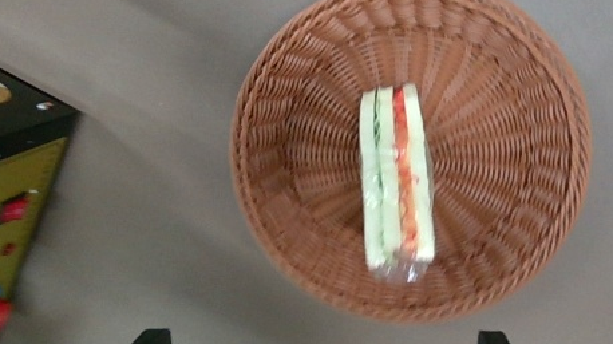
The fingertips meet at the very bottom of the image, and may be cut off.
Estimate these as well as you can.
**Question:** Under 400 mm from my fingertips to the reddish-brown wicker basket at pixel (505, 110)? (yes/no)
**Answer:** Yes

